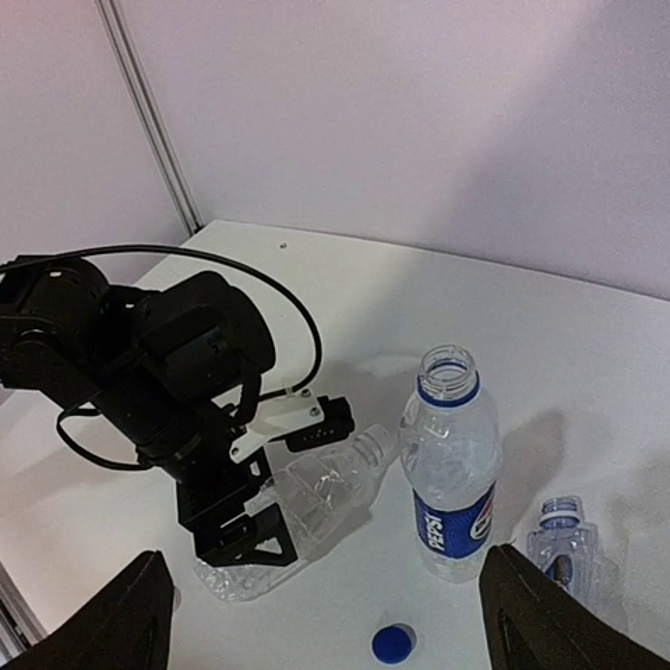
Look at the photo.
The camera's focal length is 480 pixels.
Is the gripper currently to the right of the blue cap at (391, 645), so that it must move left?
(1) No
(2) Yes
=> 1
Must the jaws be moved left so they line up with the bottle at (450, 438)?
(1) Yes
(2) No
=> 2
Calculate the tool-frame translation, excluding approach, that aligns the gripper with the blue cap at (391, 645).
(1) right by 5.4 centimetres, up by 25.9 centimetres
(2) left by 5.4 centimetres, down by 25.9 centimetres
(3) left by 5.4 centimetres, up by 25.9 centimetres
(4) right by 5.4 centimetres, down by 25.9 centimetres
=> 4
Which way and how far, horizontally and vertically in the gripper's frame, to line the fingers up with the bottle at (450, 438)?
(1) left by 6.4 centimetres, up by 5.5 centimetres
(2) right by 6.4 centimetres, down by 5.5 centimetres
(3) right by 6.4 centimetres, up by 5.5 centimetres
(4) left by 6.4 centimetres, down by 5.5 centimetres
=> 2
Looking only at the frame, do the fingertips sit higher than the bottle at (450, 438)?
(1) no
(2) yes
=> 1
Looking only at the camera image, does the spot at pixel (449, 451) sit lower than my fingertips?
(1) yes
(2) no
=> 2
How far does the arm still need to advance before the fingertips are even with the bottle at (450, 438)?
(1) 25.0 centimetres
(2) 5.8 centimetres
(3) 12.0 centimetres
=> 3
